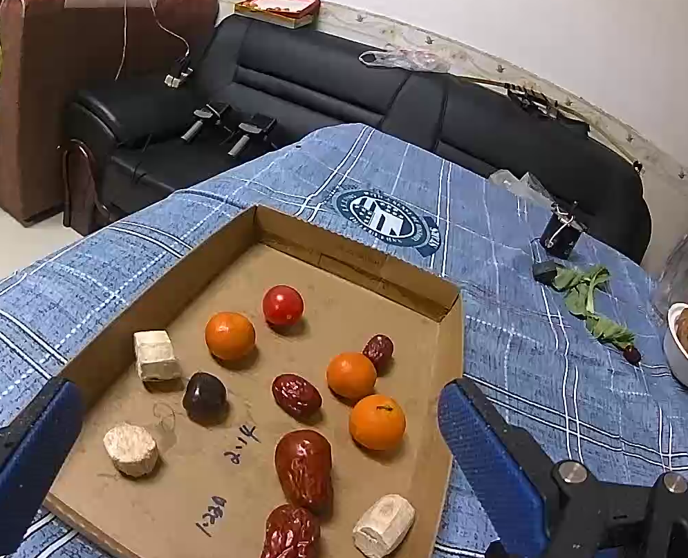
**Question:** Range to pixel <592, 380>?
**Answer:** 38.8 cm

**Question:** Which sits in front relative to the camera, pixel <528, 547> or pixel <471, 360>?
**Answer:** pixel <528, 547>

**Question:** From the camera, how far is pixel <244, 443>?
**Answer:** 22.8 cm

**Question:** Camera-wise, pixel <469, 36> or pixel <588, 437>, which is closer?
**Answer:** pixel <588, 437>

